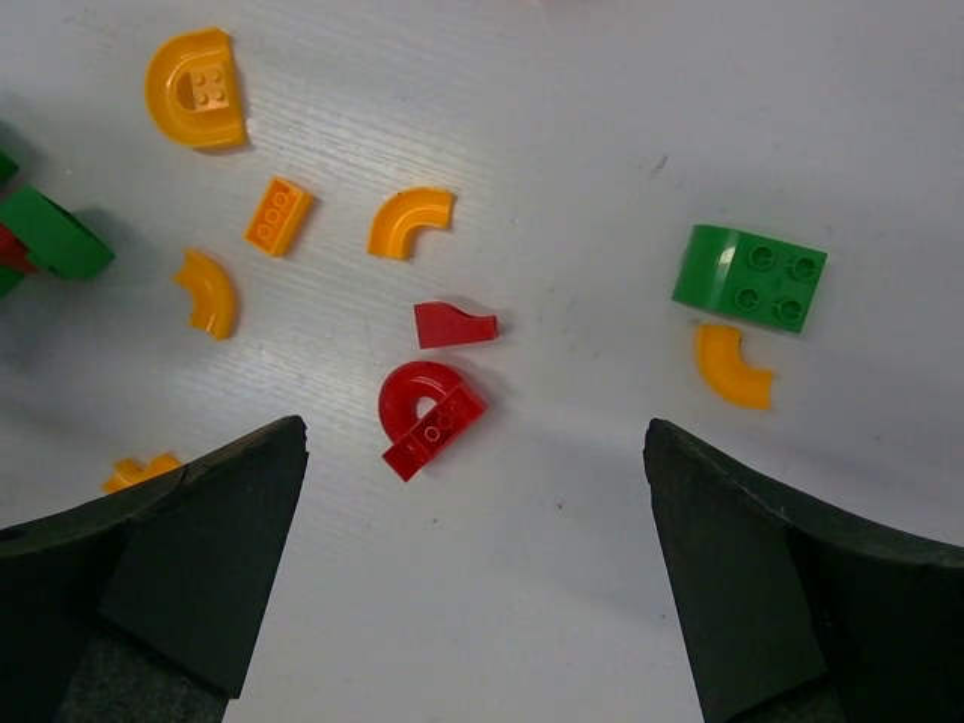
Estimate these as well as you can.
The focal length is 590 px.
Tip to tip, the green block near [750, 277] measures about two inches.
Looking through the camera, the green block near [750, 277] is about nine inches away.
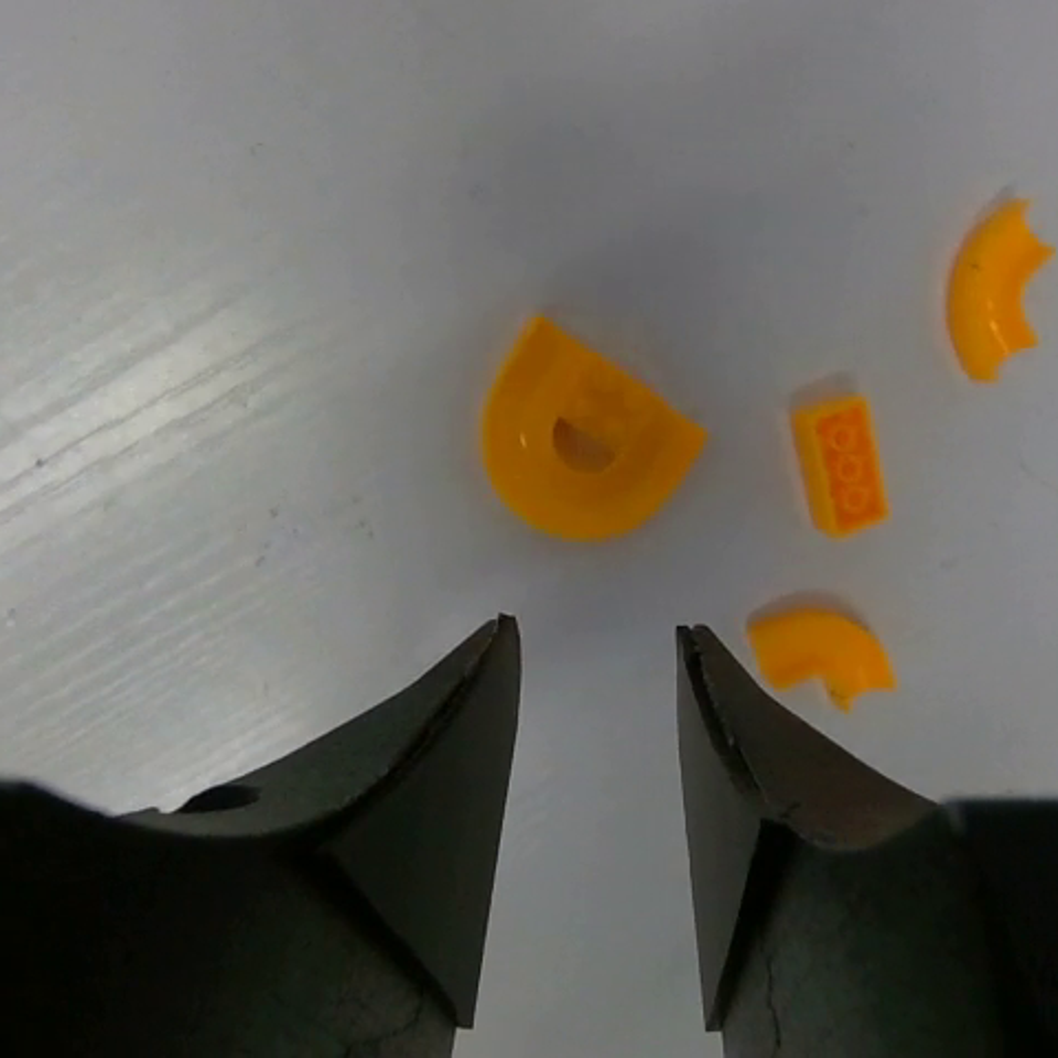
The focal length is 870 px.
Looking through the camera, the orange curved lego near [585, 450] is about eight inches away.
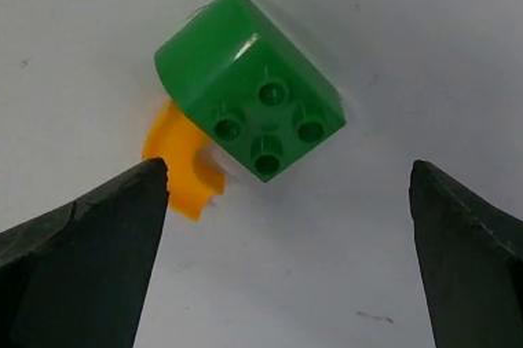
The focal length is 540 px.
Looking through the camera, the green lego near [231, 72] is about six inches away.
